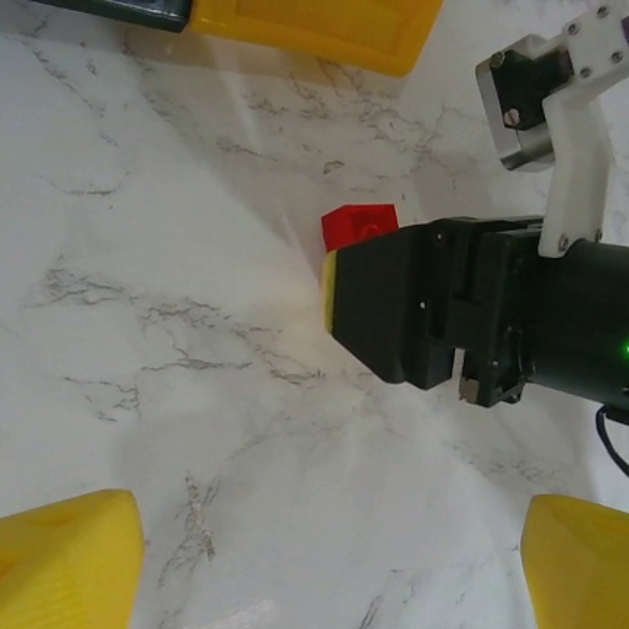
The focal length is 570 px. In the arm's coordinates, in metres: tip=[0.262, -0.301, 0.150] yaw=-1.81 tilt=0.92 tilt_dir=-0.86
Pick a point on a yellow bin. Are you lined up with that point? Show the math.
Yellow bin: at (376, 35)
Where the gripper would land if lowered straight down: (102, 481)
Gap right in the image ≈ 0.096 m
Gap up in the image ≈ 0.202 m
Image right, in the arm's axes = (cos(yaw), sin(yaw)) = (cos(-1.81), sin(-1.81)) = (-0.237, -0.972)
Image up, in the arm's axes = (-sin(yaw), cos(yaw)) = (0.972, -0.237)
Move = gap right * image right + gap up * image up = 0.096 * (-0.237, -0.972) + 0.202 * (0.972, -0.237) = (0.174, -0.141) m
Goal = tip + move = (0.262, -0.301) + (0.174, -0.141) = (0.436, -0.442) m
Distance to move = sqrt(0.174^2 + (-0.141)^2) = 0.224 m
Lined up (within 0.02 m)? 0.224 >= 0.02, so no
